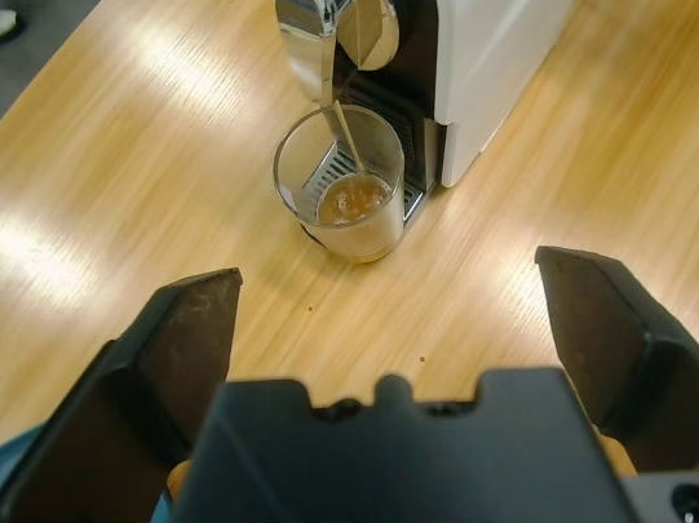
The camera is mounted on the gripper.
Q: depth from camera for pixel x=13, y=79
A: roughly 1.528 metres
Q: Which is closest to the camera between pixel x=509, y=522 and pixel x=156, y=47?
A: pixel x=509, y=522
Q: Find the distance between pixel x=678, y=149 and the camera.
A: roughly 0.295 metres
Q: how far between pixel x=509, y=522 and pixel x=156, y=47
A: roughly 0.485 metres
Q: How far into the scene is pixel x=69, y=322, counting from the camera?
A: roughly 0.345 metres
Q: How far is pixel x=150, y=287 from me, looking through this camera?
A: roughly 0.341 metres
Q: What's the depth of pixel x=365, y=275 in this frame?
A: roughly 0.311 metres
